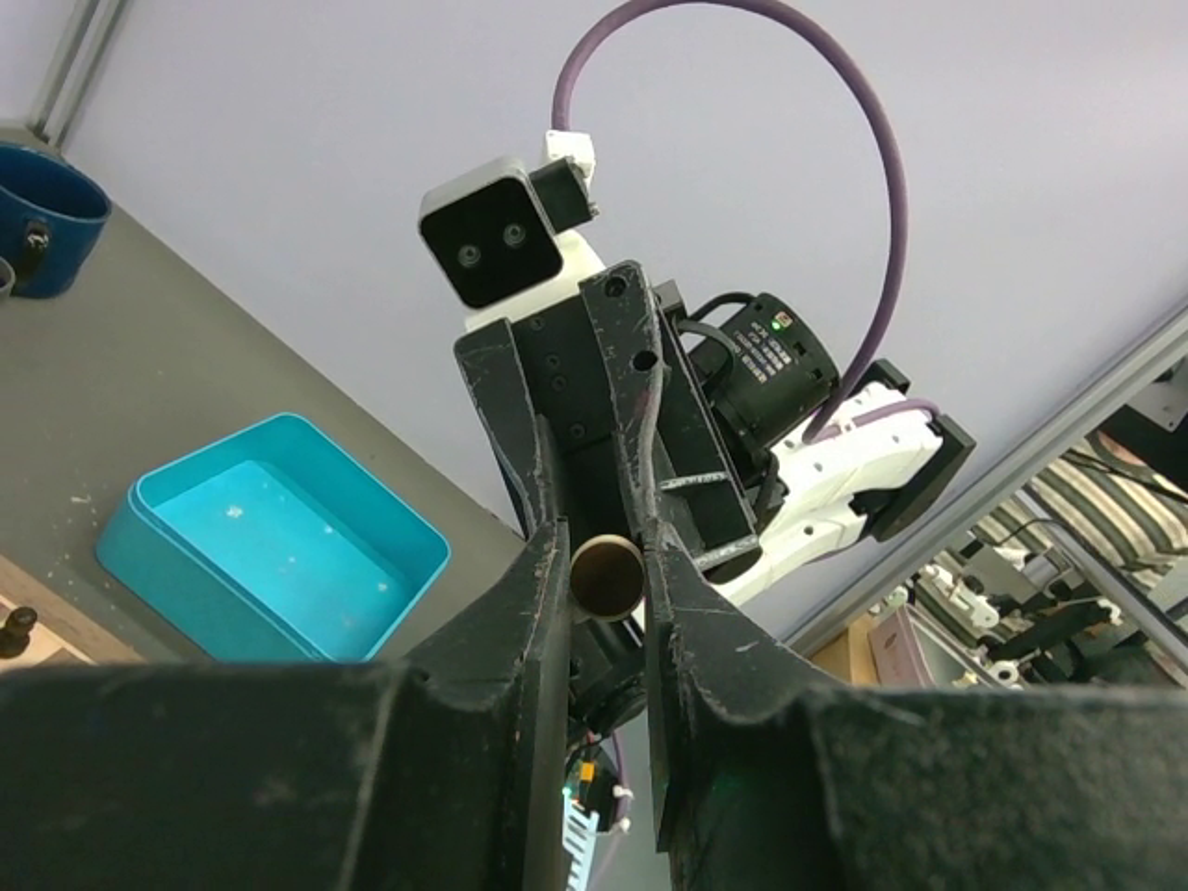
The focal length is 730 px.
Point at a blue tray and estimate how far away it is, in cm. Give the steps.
Position in the image: (262, 539)
Opposite edges: (170, 464), (383, 641)
Size in pixels = √((383 − 170)² + (641 − 464)²) = 277 px
Real size ≈ 20.0 cm
Depth = focal length × real size / size in pixels = 730 × 20.0 / 277 = 52.7 cm
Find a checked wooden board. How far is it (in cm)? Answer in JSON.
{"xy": [64, 639], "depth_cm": 38.2}
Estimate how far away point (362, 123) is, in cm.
74.1
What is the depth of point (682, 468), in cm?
23.4
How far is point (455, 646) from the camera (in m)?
0.09
